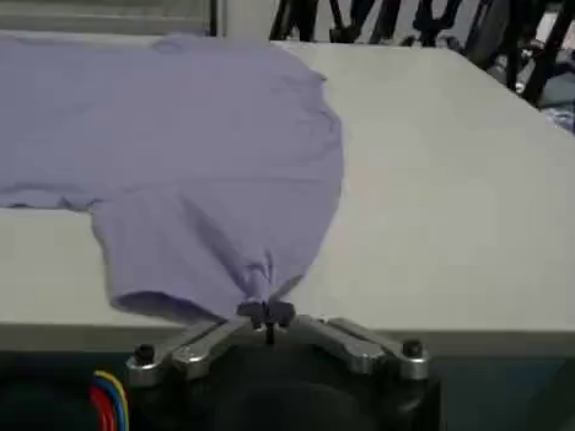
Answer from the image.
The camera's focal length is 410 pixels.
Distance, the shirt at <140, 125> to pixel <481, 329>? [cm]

34.9

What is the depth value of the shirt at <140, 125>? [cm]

40.9

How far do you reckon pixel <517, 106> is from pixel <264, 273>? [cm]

46.5

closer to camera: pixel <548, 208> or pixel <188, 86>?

pixel <548, 208>

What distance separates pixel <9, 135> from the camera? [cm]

37.4

